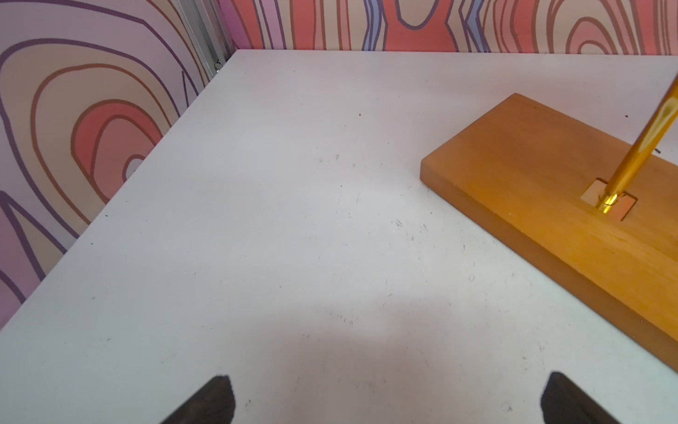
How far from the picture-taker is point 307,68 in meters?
0.370

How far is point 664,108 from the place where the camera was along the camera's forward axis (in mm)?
126

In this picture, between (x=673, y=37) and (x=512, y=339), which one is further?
(x=673, y=37)

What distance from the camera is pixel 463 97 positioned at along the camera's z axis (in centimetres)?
29.7

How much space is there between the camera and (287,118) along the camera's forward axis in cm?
31.3

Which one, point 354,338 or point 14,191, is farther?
point 14,191

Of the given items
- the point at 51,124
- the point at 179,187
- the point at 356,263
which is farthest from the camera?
the point at 51,124

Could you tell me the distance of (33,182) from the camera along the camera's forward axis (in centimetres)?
28.4

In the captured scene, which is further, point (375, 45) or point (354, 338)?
point (375, 45)

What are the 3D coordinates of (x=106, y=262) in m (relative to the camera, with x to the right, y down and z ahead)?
(-0.153, 0.032, 0.233)

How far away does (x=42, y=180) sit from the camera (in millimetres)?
290

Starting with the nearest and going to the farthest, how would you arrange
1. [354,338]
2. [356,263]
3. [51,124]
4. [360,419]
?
[360,419] → [354,338] → [356,263] → [51,124]

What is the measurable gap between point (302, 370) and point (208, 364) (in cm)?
5.2

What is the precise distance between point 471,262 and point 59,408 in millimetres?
231

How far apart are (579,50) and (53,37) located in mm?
531

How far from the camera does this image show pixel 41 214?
29.0 cm

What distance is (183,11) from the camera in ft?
1.358

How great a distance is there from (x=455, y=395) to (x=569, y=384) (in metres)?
0.078

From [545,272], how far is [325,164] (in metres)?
0.178

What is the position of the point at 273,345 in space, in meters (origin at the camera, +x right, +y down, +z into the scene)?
(-0.035, 0.069, 0.176)

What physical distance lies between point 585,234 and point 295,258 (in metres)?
0.177

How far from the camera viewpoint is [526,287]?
17.0 centimetres

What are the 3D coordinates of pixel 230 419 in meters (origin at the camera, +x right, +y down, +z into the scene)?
(-0.032, 0.059, 0.100)
